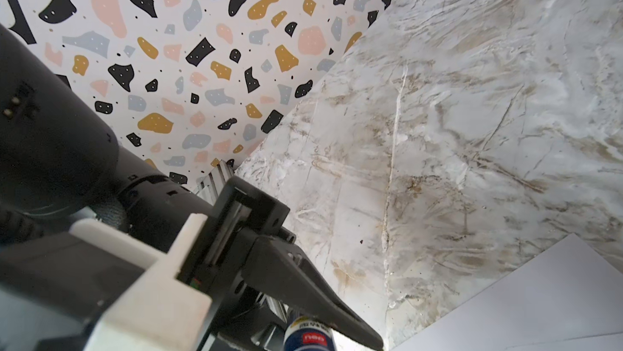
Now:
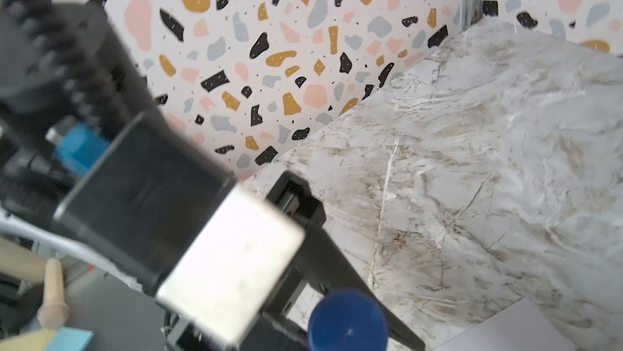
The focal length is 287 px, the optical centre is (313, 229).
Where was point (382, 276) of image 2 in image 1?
[396, 231]
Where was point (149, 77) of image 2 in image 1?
[134, 66]
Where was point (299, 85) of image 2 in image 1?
[290, 33]
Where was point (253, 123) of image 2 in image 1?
[250, 89]
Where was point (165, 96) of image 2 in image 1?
[155, 81]
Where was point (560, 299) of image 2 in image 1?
[621, 229]
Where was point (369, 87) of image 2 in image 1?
[372, 15]
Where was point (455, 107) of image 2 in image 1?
[475, 10]
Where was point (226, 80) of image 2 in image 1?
[211, 48]
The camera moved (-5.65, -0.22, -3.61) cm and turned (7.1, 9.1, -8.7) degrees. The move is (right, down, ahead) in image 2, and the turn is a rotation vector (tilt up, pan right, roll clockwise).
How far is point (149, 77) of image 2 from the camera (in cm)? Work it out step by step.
Same point in image 1: (134, 66)
Lens distortion: small, but non-square pixels can throw off triangulation
Estimated depth: about 52.4 cm
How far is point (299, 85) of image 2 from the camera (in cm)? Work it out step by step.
Same point in image 1: (290, 33)
Lens distortion: small, but non-square pixels can throw off triangulation
Estimated depth: about 64.1 cm
